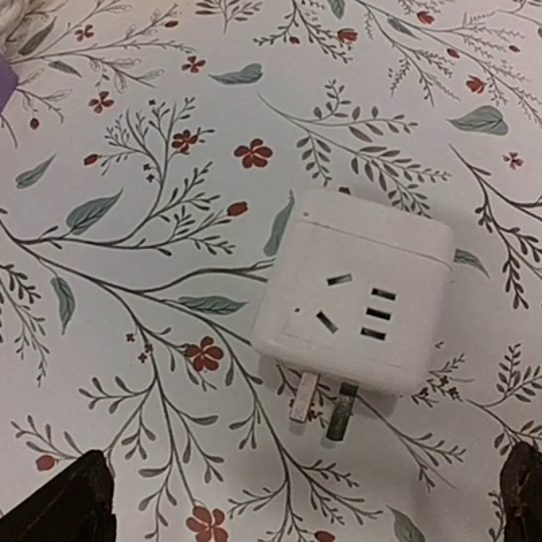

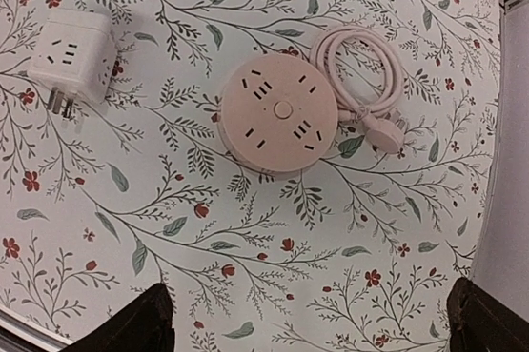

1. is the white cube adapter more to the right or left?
left
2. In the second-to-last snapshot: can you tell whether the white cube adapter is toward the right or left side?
right
